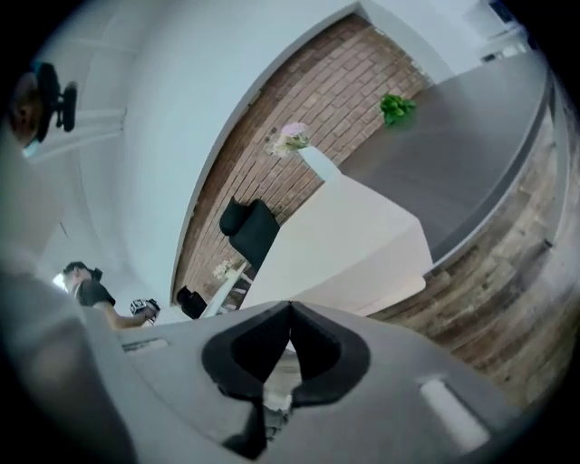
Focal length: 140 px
Depth-wise, of pixel 398,192 and pixel 307,125, the nearer is pixel 398,192.
In camera coordinates, pixel 238,267 has a depth of 54.3 in.
The z-distance from the camera to pixel 191,297 is 58.8 in.
